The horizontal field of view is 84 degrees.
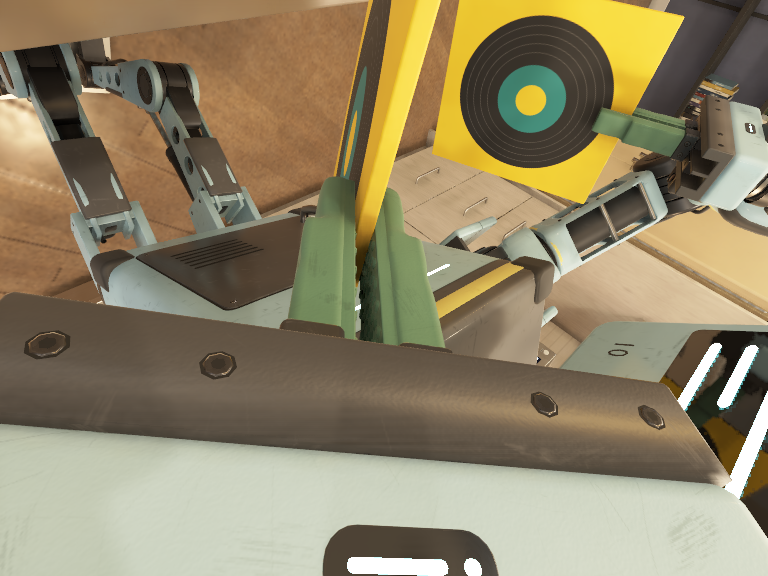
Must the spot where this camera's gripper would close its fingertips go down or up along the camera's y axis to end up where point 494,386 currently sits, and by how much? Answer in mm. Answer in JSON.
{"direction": "down", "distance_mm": 45}

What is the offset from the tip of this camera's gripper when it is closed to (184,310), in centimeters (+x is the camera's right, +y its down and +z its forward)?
(-17.7, 5.0, 24.6)

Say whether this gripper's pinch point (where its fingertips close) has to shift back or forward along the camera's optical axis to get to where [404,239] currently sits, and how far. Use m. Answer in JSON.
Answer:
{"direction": "back", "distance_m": 0.029}

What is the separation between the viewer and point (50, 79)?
64.2 centimetres

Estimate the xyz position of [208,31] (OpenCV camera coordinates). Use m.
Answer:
(-0.522, -0.763, 1.259)

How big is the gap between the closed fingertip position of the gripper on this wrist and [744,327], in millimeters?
342

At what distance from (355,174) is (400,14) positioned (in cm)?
5.4

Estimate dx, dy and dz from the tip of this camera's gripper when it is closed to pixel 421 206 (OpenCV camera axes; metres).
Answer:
(0.177, -0.335, 1.740)

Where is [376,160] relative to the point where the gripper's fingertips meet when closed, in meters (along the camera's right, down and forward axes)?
(0.008, -0.004, -0.043)

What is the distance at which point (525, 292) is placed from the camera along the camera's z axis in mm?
434

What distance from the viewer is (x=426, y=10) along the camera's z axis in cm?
8.7

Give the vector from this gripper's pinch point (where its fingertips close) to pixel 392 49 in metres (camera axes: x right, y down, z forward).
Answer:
(0.012, -0.032, -0.041)

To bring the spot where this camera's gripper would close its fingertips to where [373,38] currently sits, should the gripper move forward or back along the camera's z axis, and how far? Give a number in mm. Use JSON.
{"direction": "forward", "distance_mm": 18}

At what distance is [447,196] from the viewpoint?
196.4 cm

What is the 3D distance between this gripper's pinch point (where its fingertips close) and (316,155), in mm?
1822

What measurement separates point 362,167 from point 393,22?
0.039m

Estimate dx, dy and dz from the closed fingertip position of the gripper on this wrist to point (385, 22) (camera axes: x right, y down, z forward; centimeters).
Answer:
(1.0, -5.6, -1.5)

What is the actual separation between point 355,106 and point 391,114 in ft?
0.374

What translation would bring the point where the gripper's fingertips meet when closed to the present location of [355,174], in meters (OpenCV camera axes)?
(-0.001, -0.011, -0.001)

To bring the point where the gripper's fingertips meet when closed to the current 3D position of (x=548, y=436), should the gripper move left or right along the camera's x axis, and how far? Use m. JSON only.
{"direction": "right", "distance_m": 0.034}
